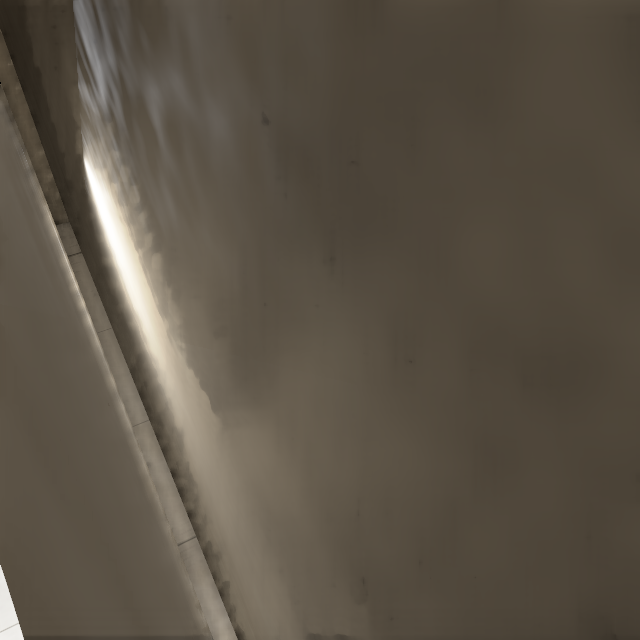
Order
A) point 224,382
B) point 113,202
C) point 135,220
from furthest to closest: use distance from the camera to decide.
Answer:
point 113,202
point 135,220
point 224,382

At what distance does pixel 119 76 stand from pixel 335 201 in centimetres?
31.7

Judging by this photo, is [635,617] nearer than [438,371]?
Yes

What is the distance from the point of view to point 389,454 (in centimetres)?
20.4

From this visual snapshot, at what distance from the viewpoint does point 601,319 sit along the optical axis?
0.322 ft

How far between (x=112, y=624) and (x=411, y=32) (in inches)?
4.59

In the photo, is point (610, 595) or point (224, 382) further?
point (224, 382)

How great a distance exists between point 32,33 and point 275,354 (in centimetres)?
100.2

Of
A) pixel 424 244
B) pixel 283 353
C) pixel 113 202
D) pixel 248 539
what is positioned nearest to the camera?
pixel 424 244

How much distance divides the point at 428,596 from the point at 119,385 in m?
2.81

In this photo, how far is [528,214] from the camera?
105mm

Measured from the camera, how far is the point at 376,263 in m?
0.16

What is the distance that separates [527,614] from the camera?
0.510 ft

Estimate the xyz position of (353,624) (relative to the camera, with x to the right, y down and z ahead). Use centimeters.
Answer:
(2.0, 18.1, 34.7)

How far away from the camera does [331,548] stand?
33.0cm

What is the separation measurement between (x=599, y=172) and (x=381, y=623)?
0.27 meters

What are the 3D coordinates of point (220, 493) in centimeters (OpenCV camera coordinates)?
(-13.9, 24.3, 81.4)

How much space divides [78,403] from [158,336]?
2.627 ft

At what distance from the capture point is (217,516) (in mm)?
1007

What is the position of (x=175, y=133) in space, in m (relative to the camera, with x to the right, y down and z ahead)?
(-0.080, -0.104, 0.324)

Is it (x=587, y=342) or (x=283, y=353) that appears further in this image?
(x=283, y=353)

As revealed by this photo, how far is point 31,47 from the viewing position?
3.802 feet

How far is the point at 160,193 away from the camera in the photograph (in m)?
0.43
